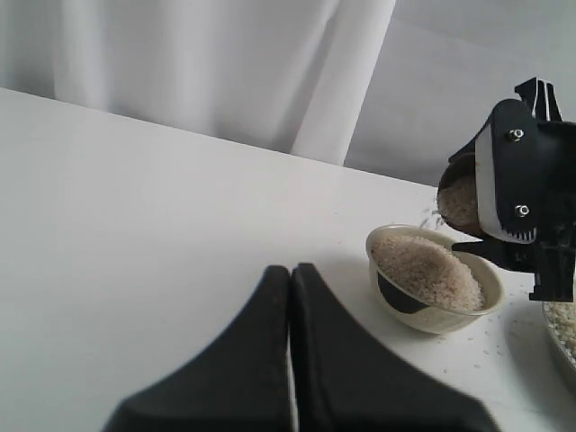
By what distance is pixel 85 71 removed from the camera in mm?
659

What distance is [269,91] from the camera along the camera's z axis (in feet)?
2.220

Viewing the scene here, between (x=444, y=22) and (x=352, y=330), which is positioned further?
(x=444, y=22)

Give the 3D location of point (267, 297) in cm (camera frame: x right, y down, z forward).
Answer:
(-0.4, 2.2, 9.6)

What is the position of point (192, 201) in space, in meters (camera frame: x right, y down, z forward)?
(-0.111, 0.006, 0.520)

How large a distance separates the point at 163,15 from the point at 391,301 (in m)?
0.488

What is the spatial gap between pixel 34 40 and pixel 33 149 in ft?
0.719

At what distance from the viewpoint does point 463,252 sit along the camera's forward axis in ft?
1.274

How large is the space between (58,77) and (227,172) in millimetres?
304

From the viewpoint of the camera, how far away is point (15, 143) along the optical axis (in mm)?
541

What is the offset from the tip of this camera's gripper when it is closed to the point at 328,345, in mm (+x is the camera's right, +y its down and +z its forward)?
(6, -6, -43)

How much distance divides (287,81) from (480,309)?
0.420m

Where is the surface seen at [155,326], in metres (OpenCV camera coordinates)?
(-0.102, 0.101, 0.346)

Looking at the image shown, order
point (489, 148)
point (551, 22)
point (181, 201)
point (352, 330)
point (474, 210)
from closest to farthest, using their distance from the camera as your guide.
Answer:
1. point (352, 330)
2. point (489, 148)
3. point (474, 210)
4. point (181, 201)
5. point (551, 22)

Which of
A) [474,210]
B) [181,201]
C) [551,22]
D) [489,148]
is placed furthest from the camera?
[551,22]

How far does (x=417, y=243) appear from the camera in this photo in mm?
437

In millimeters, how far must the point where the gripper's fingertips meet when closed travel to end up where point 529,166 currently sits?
194

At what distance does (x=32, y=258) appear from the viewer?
1.252 feet

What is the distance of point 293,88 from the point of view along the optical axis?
66.9 cm

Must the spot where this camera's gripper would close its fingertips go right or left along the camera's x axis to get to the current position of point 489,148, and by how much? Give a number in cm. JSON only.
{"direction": "right", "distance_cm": 11.7}

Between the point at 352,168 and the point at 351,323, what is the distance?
0.652 metres

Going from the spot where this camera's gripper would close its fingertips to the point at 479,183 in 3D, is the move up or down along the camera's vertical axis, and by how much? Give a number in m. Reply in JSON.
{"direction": "up", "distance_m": 0.040}

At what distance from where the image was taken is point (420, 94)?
67.9 centimetres

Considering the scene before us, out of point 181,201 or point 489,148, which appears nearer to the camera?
point 489,148

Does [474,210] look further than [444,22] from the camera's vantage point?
No

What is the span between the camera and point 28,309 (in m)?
0.335

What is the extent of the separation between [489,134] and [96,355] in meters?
0.298
